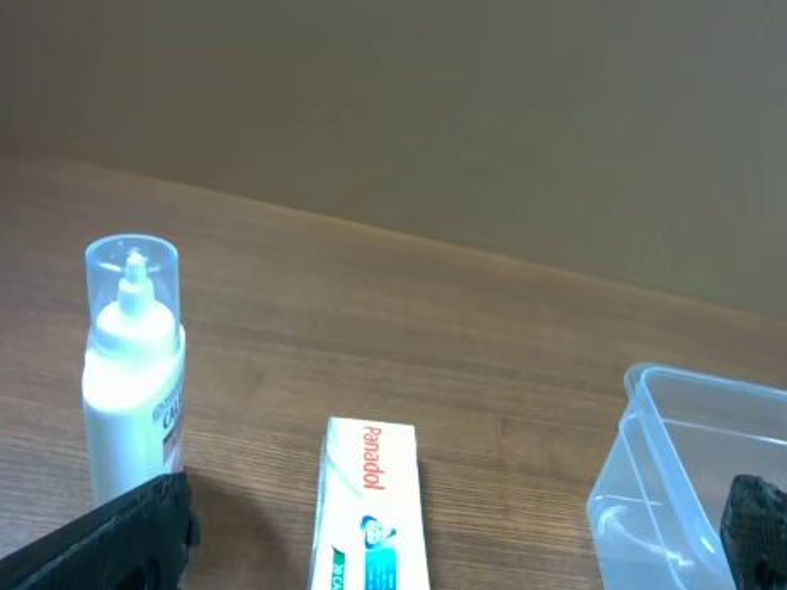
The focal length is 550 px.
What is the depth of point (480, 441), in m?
0.364
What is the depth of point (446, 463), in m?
0.340
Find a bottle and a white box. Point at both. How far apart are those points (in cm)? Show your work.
Bottle: pixel (133, 363), depth ≈ 19.8 cm
White box: pixel (368, 567), depth ≈ 23.7 cm
Difference in the image plane ≈ 12.1 cm
Depth difference = 23.7 - 19.8 = 3.9 cm
Straight-line distance = √(difference in the image plane² + depth difference²) = √(12.1² + 3.9²) = 12.7 cm
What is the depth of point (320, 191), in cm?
58.3
